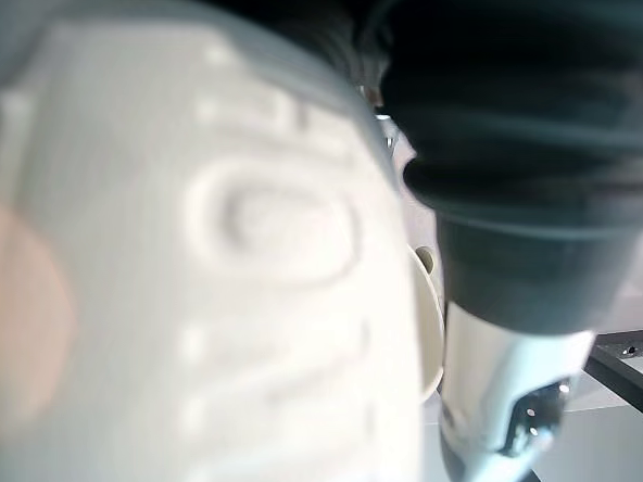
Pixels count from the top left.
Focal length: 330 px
what depth is pixel (x=244, y=28) at
Answer in millimetres. Return JSON.
Answer: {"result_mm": 65}
in the picture how much farther away pixel (x=466, y=311) is than pixel (x=479, y=41)
Answer in millimetres. Return JSON.
Answer: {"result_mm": 29}
Any idea how far pixel (x=479, y=41) is from pixel (x=466, y=311) in millimetres? Return JSON.
Answer: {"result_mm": 54}
Depth to pixel (x=281, y=105), please. Answer in millimetres. Return JSON.
Answer: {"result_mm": 85}
Find the depth of pixel (x=273, y=122). Answer in millimetres. Return JSON.
Answer: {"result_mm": 84}
i need the depth for pixel (x=200, y=65)
Answer in millimetres. Return JSON.
Answer: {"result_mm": 78}
